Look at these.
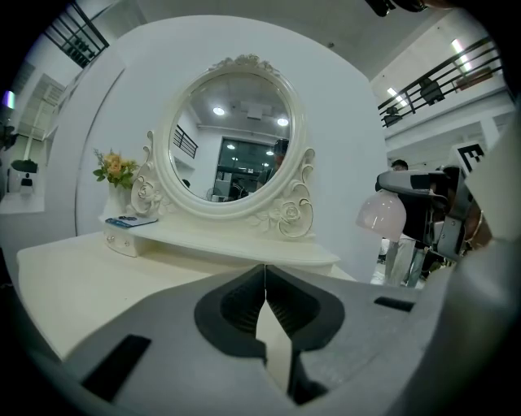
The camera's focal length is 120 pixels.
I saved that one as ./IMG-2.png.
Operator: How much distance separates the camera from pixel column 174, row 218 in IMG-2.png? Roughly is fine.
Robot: Pixel column 174, row 218 in IMG-2.png sits about 35 centimeters away.
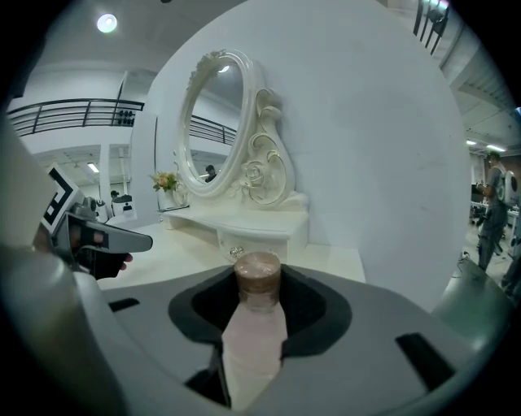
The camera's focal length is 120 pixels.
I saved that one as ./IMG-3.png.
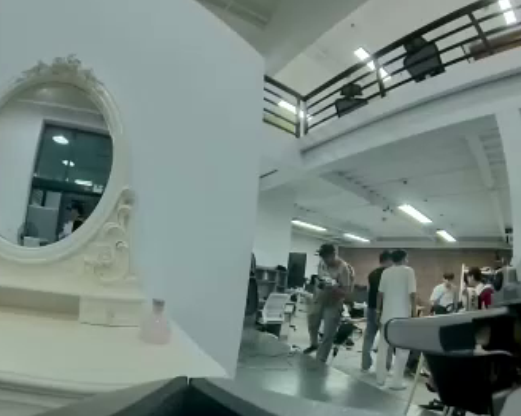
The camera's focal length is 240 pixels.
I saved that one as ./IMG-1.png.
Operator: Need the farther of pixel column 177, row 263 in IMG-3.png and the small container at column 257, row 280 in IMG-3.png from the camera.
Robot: Pixel column 177, row 263 in IMG-3.png, by depth.
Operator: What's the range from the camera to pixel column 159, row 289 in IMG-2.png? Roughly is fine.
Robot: 18 centimeters, roughly.
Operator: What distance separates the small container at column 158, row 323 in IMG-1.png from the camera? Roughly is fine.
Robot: Somewhere near 47 centimeters.
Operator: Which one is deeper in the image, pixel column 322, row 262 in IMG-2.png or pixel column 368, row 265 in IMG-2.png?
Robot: Pixel column 368, row 265 in IMG-2.png is the farther one.
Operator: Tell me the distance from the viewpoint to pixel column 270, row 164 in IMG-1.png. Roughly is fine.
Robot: Approximately 341 centimeters.
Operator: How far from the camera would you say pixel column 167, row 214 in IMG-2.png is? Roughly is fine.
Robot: Roughly 35 centimeters.
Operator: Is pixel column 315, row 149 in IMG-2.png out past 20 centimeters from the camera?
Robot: yes
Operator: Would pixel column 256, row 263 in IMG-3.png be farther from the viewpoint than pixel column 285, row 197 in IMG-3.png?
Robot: no
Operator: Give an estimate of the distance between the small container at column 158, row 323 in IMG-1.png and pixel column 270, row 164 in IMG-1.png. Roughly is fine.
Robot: About 308 centimeters.
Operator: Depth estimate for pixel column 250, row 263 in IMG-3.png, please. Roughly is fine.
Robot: The camera is 9 centimeters from pixel column 250, row 263 in IMG-3.png.
